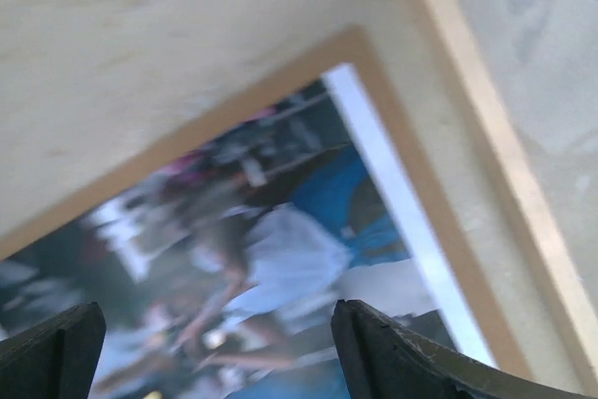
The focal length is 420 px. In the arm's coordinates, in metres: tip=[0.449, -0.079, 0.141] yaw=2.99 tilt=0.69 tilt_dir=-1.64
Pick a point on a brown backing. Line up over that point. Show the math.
Brown backing: at (347, 49)
Spot straight below the gripper: (242, 250)
Error right in the picture ≈ 0.061 m
Error up in the picture ≈ 0.121 m
Picture right, in the arm's axes = (cos(yaw), sin(yaw)) = (cos(2.99), sin(2.99)) = (-0.989, 0.151)
Picture up, in the arm's axes = (-sin(yaw), cos(yaw)) = (-0.151, -0.989)
Move = error right × picture right + error up × picture up = 0.061 × (-0.989, 0.151) + 0.121 × (-0.151, -0.989) = (-0.079, -0.110) m
Goal = tip + move = (0.449, -0.079) + (-0.079, -0.110) = (0.370, -0.189) m
Length of the move = √((-0.079)² + (-0.110)²) = 0.135 m
Already lined up (within 0.02 m)? 0.135 ≥ 0.02, so no
